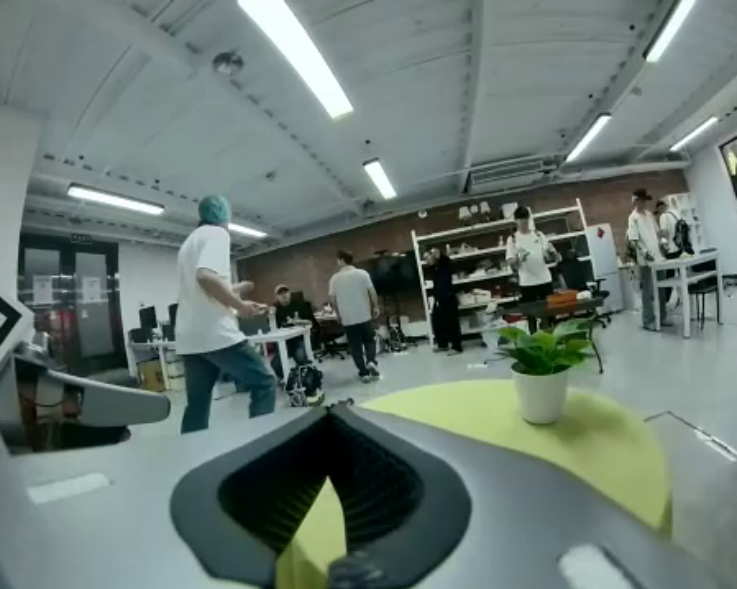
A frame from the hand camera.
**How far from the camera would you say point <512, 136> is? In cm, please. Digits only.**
292.4

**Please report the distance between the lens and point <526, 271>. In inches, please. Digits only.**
104.2

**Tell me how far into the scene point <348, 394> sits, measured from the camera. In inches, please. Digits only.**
98.1

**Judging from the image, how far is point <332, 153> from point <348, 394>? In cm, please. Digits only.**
288.7

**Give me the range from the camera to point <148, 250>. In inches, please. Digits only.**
144.4

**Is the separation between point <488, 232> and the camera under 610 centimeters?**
Yep.

